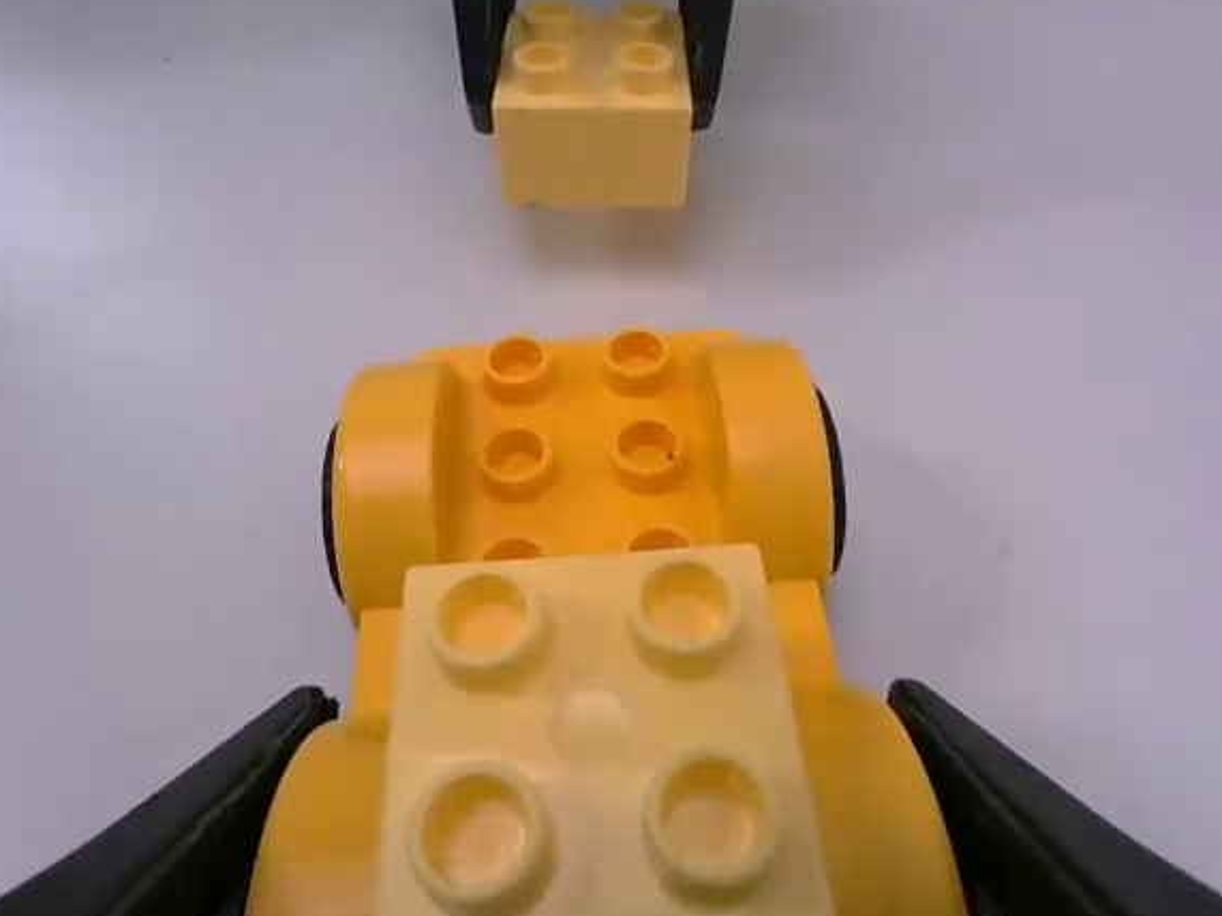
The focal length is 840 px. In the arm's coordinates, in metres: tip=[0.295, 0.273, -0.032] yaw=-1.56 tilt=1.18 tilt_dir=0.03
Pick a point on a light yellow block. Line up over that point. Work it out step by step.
Light yellow block: at (593, 728)
Where the gripper would land: (612, 734)
Error right in the picture ≈ 0.000 m
Error up in the picture ≈ -0.011 m
Picture right, in the arm's axes = (cos(yaw), sin(yaw)) = (cos(-1.56), sin(-1.56)) = (0.011, -1.000)
Picture up, in the arm's axes = (-sin(yaw), cos(yaw)) = (1.000, 0.011)
Move = error right × picture right + error up × picture up = 0.000 × (0.011, -1.000) + (-0.011) × (1.000, 0.011) = (-0.011, 0.000) m
Goal = tip + move = (0.295, 0.273) + (-0.011, 0.000) = (0.284, 0.273) m
Distance to move = √((-0.011)² + 0.000²) = 0.011 m
Lined up to begin with (within 0.02 m)? 0.011 < 0.02, so yes
